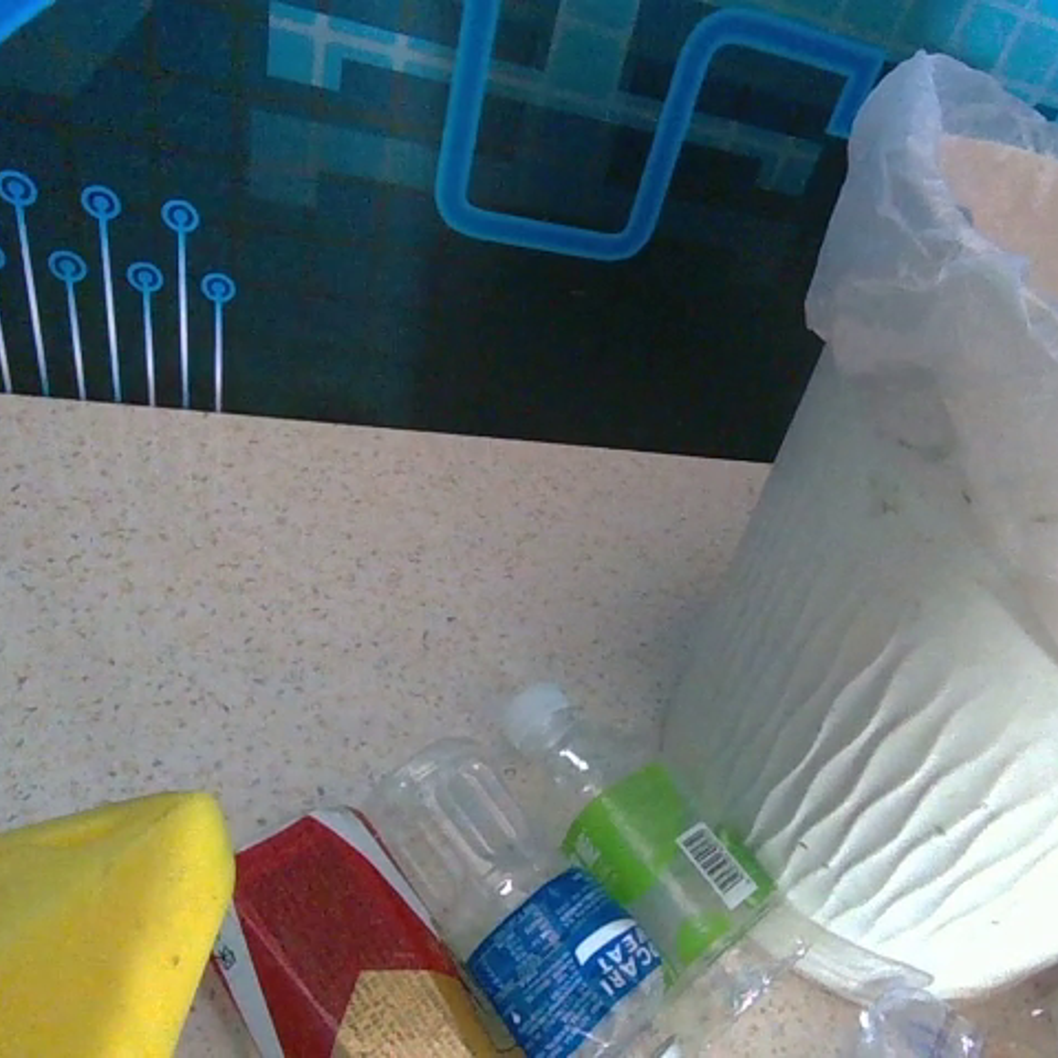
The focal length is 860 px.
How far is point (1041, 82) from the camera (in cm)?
52.0
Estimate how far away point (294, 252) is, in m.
0.480
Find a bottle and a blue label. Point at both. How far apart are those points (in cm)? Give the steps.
Bottle: pixel (688, 880), depth ≈ 33.4 cm
Blue label: pixel (565, 957), depth ≈ 29.6 cm
Gap in the image plane ≈ 4.6 cm
Depth gap = 33.4 − 29.6 = 3.8 cm
Straight-line distance = √(gap in the image plane² + depth gap²) = √(4.6² + 3.8²) = 6.0 cm
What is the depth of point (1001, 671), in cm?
24.2
